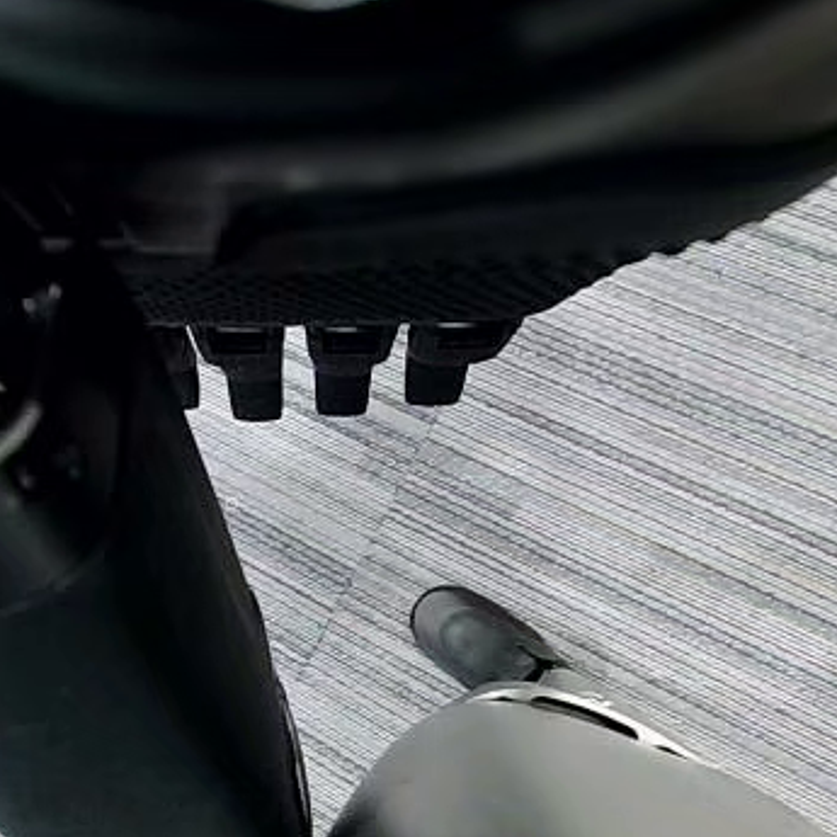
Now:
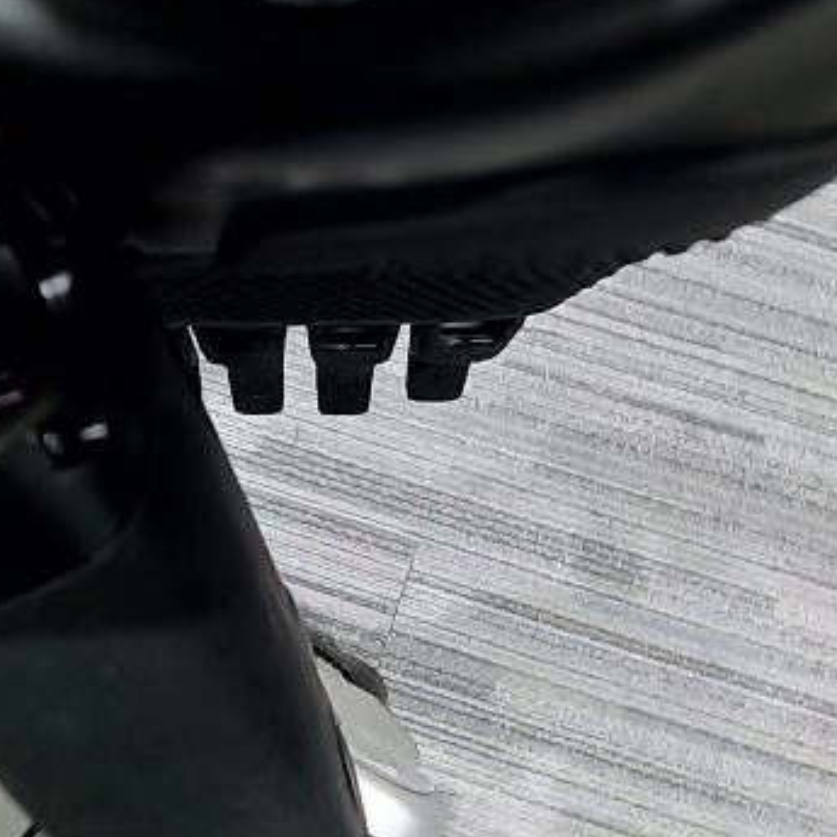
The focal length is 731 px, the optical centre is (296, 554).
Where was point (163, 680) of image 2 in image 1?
on the gripper
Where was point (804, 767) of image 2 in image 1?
[794, 612]
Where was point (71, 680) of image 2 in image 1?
on the gripper
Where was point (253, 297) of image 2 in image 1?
on the gripper
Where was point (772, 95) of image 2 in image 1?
on the gripper
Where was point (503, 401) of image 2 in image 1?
hidden
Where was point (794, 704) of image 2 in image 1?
[795, 545]
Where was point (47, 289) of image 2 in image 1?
on the gripper
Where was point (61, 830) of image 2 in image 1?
on the gripper
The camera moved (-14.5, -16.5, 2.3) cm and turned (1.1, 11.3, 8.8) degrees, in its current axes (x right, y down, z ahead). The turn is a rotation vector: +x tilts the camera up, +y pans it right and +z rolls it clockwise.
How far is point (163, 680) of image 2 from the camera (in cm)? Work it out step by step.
Same point in image 1: it moves with the camera, so can't triangulate
Depth ≈ 6.4 cm
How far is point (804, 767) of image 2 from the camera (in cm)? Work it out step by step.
Same point in image 1: (794, 612)
Lens distortion: small
Corrected for the turn = (794, 612) rotated by (-1.1, -11.3, -8.8) degrees = (610, 561)
Parallax in y = 561 - 767 = -206 px
Pixels from centre = 561 - 554 = 7 px
Depth = (focal length × move down - pixels from centre × move ahead) / parallax = (731 × (-16.5) - 7 × 2.3) / (-206) = (-12061.5 - 16.1) / (-206) = -12077.6 / (-206) = 58.6 cm
